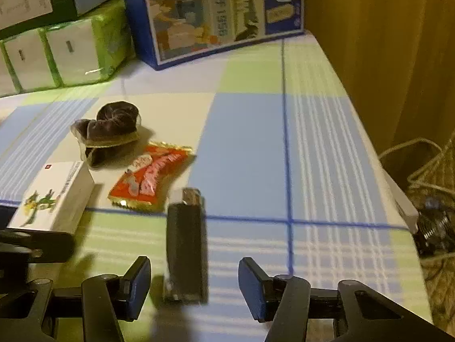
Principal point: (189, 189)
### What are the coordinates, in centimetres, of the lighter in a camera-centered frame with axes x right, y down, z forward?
[-0.5, 5.2, 16.8]

